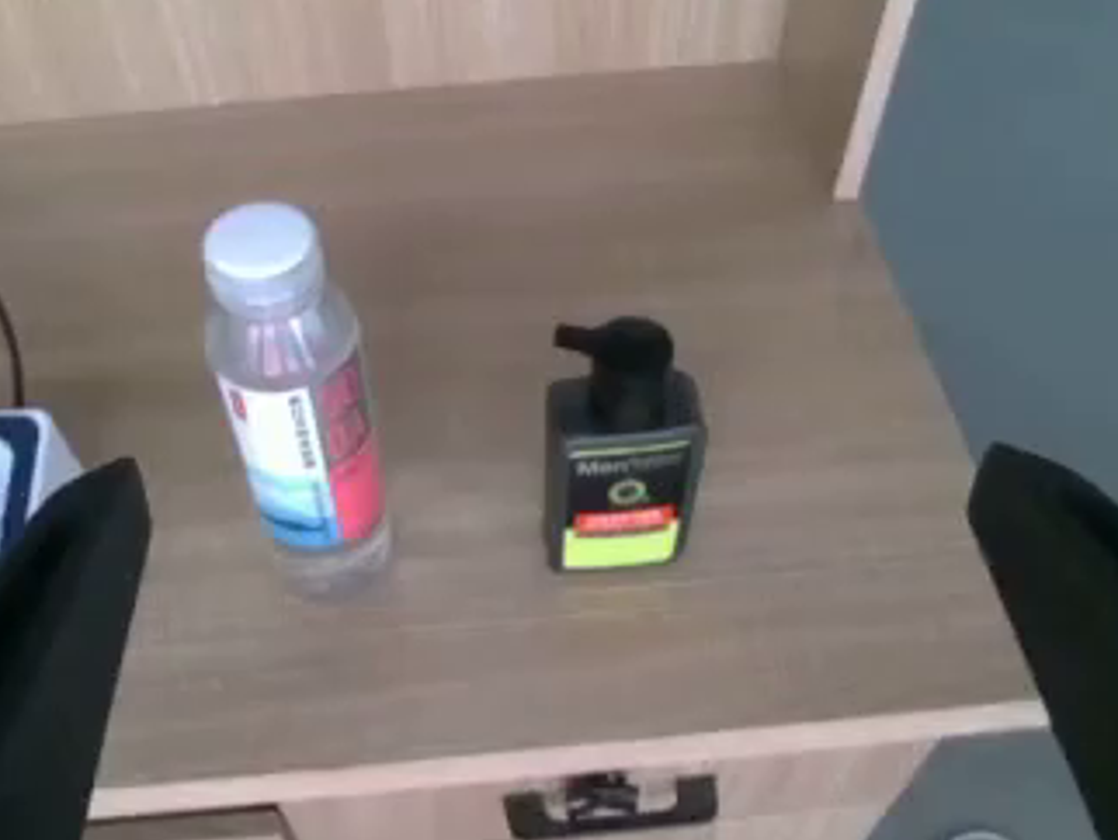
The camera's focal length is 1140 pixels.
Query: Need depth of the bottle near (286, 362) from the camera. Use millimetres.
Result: 408
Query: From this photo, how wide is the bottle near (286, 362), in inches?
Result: 2.1
